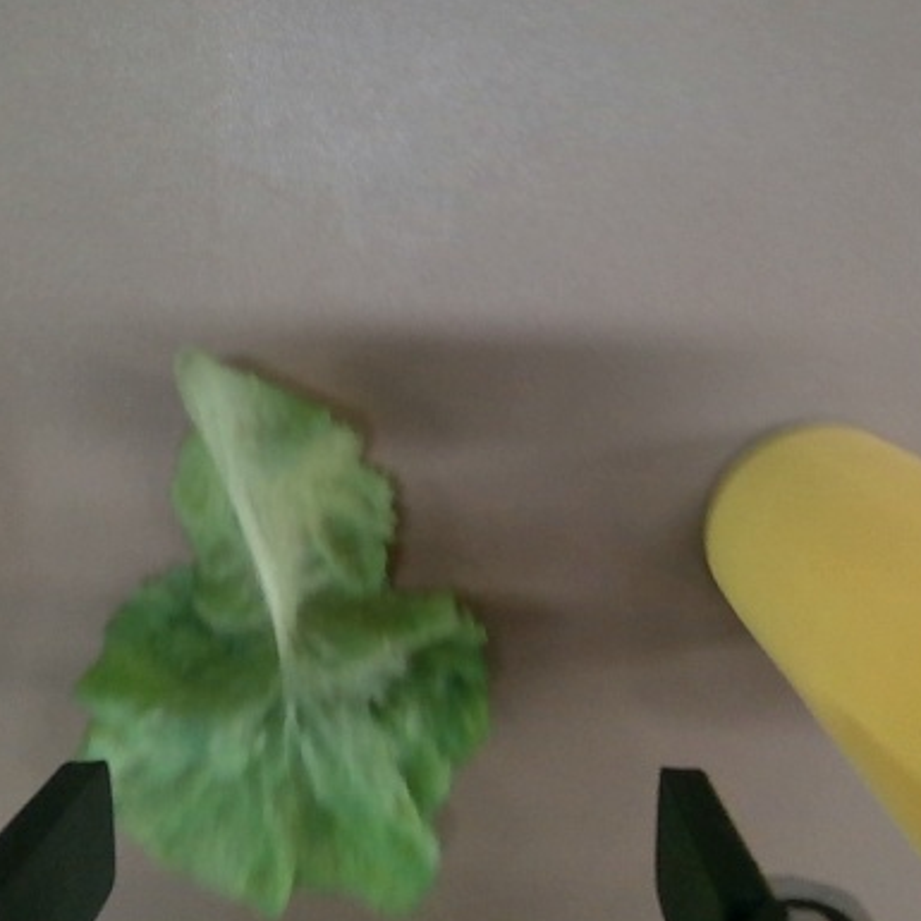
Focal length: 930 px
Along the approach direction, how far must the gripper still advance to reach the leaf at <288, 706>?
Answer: 93 millimeters
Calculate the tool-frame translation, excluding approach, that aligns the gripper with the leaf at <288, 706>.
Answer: 35 millimeters left / 22 millimeters down
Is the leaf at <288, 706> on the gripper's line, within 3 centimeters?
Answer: no
